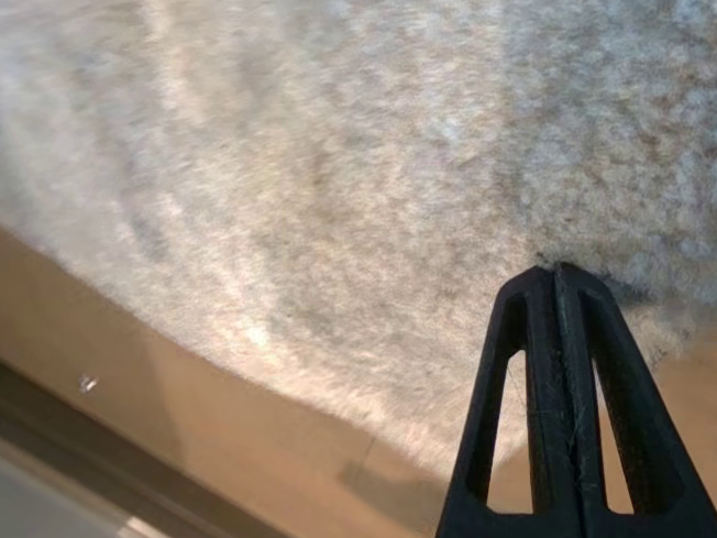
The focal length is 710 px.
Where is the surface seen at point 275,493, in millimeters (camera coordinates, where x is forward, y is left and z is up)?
(576, 64, -179)

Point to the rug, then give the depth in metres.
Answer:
(340, 118), 0.159 metres

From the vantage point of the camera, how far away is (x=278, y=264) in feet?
0.71

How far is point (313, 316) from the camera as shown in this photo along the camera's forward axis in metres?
0.23

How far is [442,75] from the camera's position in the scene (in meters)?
0.14

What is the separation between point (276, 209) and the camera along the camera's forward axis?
0.20 m

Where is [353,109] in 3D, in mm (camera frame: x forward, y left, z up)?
(156, 0, 33)

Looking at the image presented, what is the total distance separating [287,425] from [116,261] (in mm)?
166

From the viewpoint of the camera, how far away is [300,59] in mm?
152

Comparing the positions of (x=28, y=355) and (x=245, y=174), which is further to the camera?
(x=28, y=355)

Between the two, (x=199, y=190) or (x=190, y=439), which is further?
(x=190, y=439)

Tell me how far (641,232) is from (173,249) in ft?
0.53

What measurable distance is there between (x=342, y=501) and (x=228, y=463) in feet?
0.45

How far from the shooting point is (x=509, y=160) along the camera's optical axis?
14.1 centimetres

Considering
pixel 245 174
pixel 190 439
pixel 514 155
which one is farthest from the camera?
pixel 190 439

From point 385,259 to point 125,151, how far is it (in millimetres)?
83

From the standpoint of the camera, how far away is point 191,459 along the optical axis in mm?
638

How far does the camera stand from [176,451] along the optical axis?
641 mm
